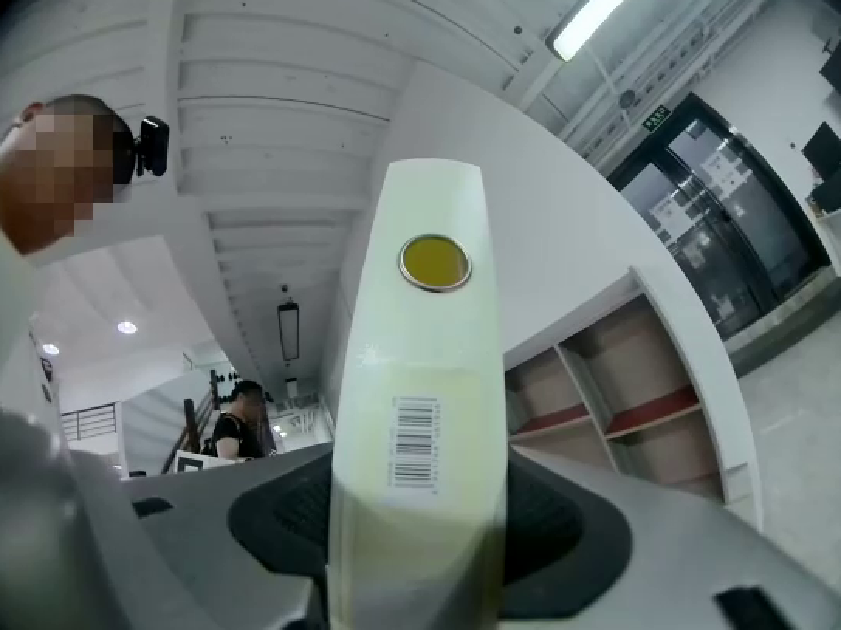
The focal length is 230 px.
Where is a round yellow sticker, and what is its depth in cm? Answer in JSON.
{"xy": [434, 262], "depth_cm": 10.0}
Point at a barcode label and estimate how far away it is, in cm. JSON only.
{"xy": [417, 443], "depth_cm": 7.4}
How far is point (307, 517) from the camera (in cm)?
6.0
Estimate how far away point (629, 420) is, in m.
0.473
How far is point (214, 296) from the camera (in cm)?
160.1
